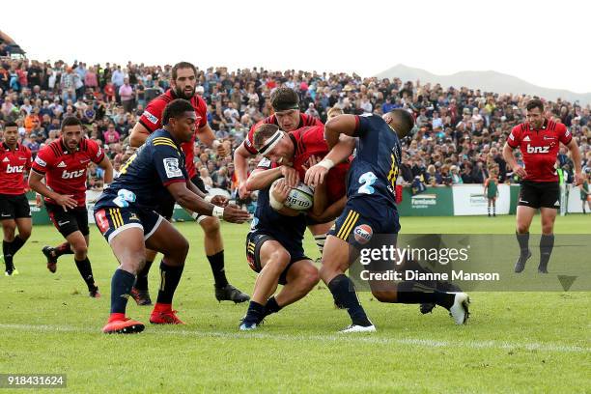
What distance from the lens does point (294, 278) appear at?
28.0ft

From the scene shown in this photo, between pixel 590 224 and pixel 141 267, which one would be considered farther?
pixel 590 224

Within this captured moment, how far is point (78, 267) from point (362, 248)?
5126 mm

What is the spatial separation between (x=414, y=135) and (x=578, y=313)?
31.4m

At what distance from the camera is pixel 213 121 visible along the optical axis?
112 ft

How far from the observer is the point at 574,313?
8.63m

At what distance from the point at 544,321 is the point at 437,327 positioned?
1.06 metres

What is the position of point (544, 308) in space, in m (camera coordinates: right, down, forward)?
(2.54, 1.14, 9.10)

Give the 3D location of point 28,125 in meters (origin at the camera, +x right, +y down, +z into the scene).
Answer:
(-9.12, -2.46, 30.48)

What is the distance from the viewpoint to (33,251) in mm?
19266

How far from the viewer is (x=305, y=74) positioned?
42.1 meters

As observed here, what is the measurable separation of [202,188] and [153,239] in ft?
8.00

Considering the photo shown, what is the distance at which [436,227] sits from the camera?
84.6ft

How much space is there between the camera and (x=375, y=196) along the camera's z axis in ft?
25.7

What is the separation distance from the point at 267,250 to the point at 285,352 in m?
1.82

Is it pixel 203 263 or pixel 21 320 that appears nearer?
pixel 21 320

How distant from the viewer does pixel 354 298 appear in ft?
25.1

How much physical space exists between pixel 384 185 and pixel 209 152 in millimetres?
24383

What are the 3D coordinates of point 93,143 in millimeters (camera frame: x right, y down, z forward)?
(-2736, -725, 12062)

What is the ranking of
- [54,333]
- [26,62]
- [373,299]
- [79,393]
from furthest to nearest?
[26,62]
[373,299]
[54,333]
[79,393]

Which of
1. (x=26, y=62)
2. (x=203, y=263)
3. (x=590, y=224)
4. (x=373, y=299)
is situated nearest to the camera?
(x=373, y=299)

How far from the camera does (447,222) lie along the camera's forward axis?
93.9 feet
